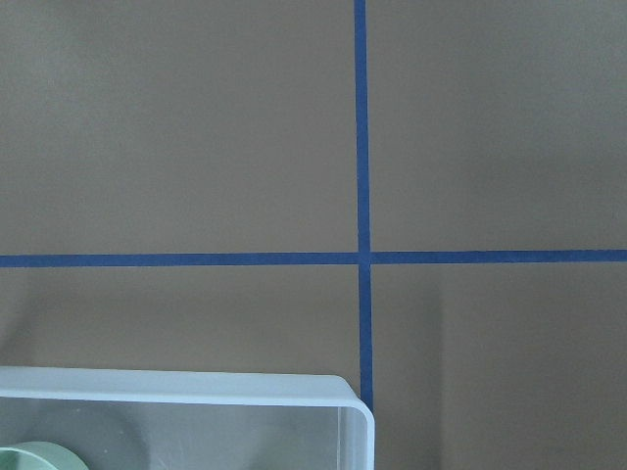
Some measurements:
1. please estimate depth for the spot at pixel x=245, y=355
36.9 cm
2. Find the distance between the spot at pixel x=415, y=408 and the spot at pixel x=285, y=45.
31.7 cm
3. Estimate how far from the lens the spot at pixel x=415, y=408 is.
36.3 cm
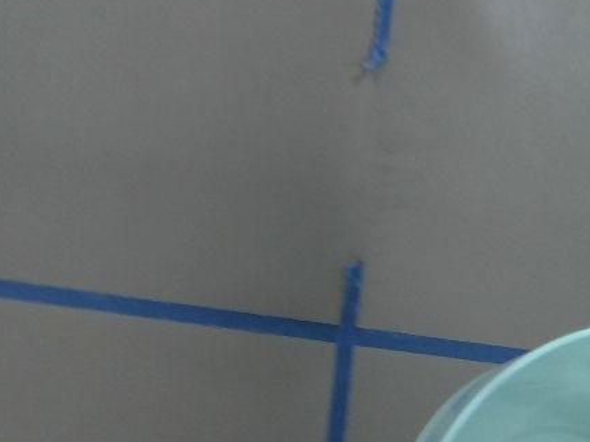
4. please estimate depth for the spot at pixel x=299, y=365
34.1 cm
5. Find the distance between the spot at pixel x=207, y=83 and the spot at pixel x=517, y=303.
21.5 cm
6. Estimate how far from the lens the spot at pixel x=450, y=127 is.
36.7 cm
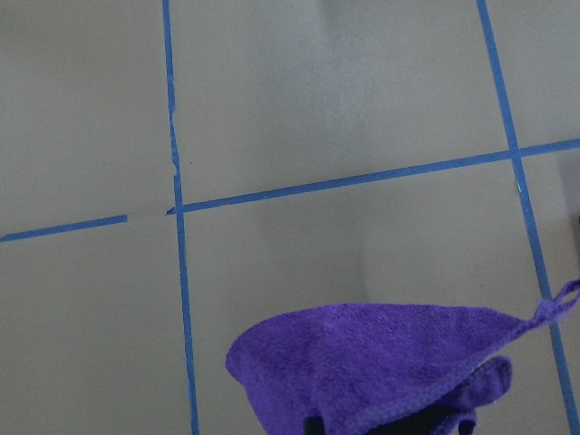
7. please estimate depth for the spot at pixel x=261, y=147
52.8 cm
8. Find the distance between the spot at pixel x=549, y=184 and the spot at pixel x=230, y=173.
36.8 cm
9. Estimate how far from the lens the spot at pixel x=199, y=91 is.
55.6 cm
